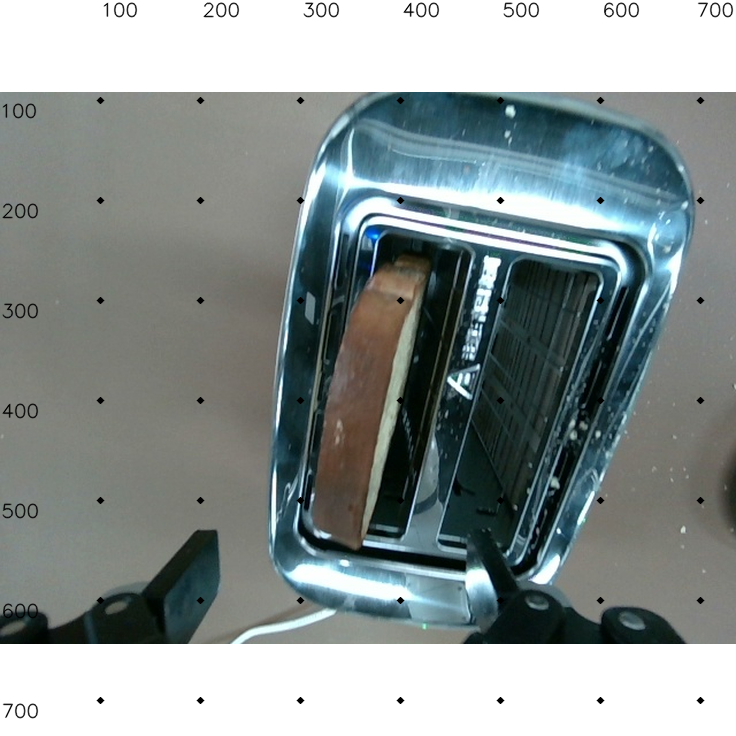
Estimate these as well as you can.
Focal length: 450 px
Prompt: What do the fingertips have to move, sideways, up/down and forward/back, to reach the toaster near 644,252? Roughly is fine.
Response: 4 inches to the right, 4 inches up, 0 inches forward

